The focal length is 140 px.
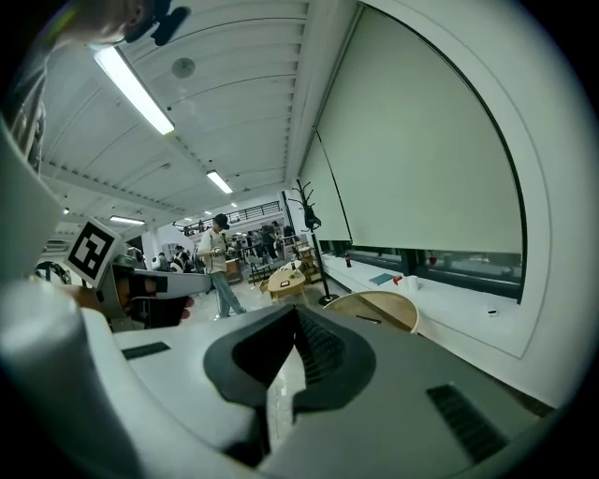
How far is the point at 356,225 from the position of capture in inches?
66.46

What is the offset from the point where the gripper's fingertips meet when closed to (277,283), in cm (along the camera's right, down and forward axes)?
(-28.2, 56.6, 172.5)

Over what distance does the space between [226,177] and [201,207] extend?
1.772 meters

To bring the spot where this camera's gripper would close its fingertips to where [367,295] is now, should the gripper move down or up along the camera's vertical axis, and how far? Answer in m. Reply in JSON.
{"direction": "down", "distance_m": 0.396}

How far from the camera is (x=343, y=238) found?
2147 mm

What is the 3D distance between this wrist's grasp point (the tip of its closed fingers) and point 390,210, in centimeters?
126.3

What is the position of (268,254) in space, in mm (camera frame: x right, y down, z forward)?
(-1113, 620, 5006)

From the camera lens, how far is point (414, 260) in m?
1.056

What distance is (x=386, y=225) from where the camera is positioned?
1.169 m

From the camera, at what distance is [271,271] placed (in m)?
3.852

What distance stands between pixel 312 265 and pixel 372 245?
6.522ft

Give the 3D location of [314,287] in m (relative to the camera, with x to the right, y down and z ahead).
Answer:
(0.294, 0.947, 2.537)

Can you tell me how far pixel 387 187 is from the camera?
3.385ft

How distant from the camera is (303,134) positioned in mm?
2080

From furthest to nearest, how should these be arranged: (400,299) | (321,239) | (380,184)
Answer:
(321,239), (380,184), (400,299)

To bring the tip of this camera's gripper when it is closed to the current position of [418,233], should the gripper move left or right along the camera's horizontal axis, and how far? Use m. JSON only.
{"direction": "right", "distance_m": 0.862}

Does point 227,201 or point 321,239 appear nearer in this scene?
point 321,239

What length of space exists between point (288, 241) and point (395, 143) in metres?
4.386

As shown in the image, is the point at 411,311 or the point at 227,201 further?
the point at 227,201

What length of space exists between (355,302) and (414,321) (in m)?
0.486

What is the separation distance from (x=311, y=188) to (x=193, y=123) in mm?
2467

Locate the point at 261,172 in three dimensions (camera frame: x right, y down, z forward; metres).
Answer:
(-0.991, -1.700, 3.498)

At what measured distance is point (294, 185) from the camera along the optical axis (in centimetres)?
385.4

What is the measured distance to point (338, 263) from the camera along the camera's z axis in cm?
235.3

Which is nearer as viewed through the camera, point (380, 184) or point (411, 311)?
point (411, 311)

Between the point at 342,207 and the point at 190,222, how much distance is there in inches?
208.66

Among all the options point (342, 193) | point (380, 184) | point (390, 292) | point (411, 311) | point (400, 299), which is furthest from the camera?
point (342, 193)
